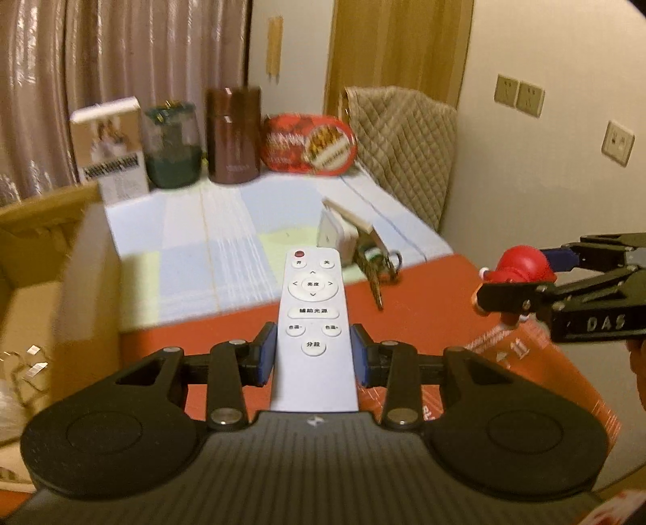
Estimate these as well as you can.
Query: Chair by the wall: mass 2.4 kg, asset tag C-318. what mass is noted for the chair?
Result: 2.4 kg
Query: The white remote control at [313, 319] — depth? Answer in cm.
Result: 15.5
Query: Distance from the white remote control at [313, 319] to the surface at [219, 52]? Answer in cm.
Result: 148.6
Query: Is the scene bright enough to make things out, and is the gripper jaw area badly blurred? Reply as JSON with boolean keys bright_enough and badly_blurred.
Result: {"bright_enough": true, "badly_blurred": false}
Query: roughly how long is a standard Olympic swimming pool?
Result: 50 m
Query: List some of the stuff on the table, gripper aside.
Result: remote, keys, cardboard box, green jar, brown canister, red package
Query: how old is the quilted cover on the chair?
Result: can't tell from the photo
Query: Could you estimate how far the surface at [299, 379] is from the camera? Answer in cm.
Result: 12.4
